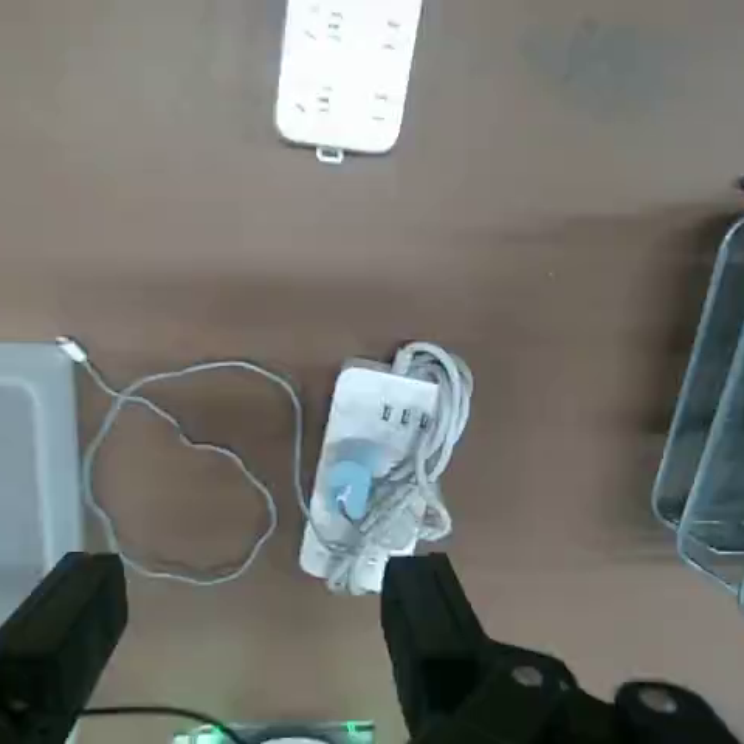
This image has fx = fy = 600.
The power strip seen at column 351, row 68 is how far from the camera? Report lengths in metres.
0.370 metres
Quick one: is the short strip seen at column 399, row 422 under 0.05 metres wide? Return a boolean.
False
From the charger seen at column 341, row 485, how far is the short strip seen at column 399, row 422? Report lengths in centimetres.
6.4 centimetres
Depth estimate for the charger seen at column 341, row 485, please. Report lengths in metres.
0.419 metres
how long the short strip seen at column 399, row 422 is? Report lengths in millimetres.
206 millimetres
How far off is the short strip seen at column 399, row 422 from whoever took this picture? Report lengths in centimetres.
43.9 centimetres
